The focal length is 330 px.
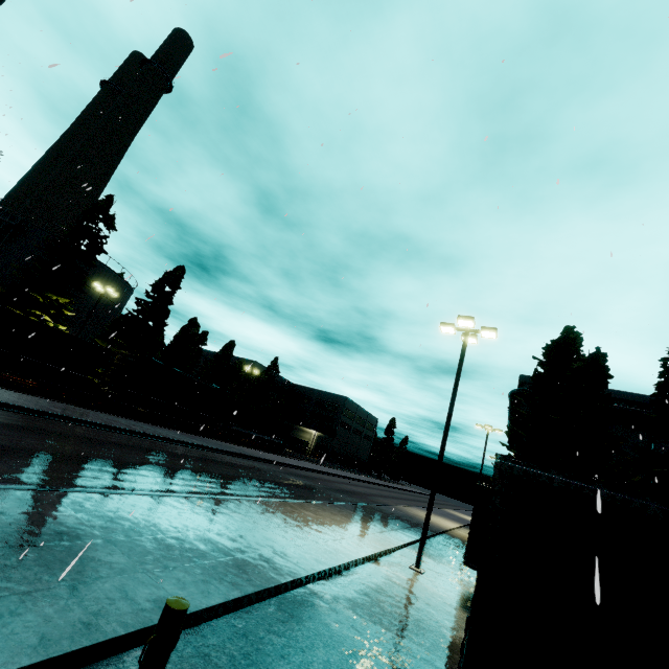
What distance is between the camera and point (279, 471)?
28.6 meters

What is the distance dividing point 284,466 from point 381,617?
28.7m

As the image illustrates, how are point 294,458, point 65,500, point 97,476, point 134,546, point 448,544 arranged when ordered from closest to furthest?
point 134,546 → point 65,500 → point 97,476 → point 448,544 → point 294,458

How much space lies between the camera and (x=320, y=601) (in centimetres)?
720

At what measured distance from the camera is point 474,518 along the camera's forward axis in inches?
426

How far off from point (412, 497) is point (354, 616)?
58.9 metres

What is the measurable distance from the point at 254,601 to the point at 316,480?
2736 cm

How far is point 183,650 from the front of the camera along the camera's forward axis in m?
4.46

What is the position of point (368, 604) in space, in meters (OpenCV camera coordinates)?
(0.80, 6.38, 7.89)

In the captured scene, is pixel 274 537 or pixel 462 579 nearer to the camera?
pixel 274 537

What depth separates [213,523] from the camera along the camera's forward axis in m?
9.21

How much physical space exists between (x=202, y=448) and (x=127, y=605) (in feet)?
73.6

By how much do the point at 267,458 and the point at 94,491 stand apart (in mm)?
26834

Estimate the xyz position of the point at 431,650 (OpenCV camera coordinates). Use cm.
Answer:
(195, 639, 676)

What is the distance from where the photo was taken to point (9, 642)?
3.46 m

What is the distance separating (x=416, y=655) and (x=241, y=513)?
6.61 metres

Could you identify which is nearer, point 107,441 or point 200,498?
point 200,498

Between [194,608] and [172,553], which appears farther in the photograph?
[172,553]

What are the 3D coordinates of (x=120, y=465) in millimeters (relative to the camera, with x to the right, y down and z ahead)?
(-8218, 5043, 12859)

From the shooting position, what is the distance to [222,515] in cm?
1012

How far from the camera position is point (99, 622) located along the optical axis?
4.16 meters

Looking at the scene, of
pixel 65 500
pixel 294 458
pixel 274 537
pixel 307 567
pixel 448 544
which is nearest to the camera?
pixel 65 500

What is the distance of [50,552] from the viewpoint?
17.2 feet
